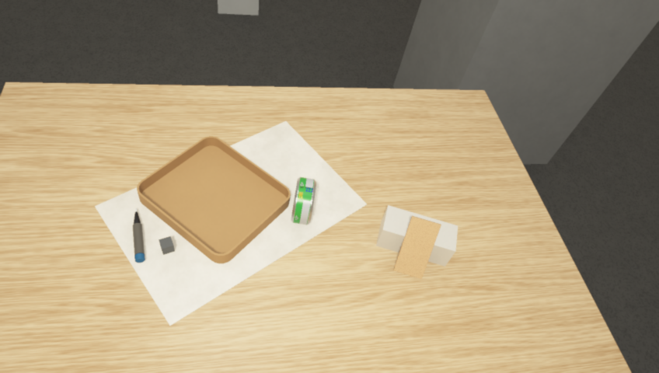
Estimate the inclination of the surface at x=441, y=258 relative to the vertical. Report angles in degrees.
0 deg
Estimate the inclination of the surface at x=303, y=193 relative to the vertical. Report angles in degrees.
70 deg
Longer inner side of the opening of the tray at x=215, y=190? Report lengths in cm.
21.5 centimetres
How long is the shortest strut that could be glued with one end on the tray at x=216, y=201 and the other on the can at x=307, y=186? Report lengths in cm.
0.8 centimetres
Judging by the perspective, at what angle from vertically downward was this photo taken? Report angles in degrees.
39 deg
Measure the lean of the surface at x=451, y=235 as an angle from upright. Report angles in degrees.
90 deg
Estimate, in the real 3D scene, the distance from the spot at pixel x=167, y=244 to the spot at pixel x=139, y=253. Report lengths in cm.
4.6 centimetres
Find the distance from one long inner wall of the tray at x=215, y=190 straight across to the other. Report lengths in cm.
18.7 centimetres
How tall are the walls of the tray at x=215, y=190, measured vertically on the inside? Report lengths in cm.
2.4 centimetres
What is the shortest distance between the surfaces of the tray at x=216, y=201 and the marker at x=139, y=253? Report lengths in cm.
1.5 centimetres
